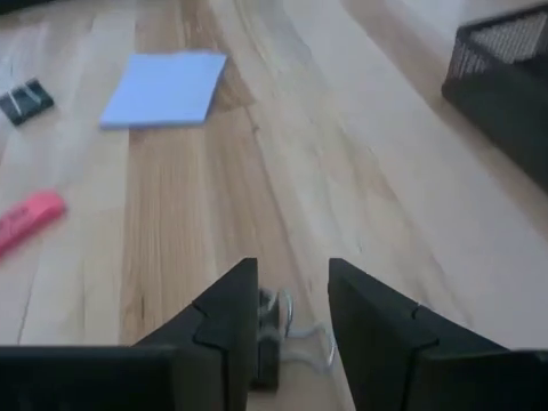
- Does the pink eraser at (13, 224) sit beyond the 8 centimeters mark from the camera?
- Yes
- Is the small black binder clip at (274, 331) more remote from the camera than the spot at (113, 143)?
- No
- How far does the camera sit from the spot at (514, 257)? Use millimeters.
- 147 millimeters from the camera.
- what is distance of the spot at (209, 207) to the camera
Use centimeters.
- Approximately 18.3 centimeters.
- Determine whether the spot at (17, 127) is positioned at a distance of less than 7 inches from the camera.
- No
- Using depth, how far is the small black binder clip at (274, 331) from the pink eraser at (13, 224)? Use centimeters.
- They're about 14.8 centimeters apart.
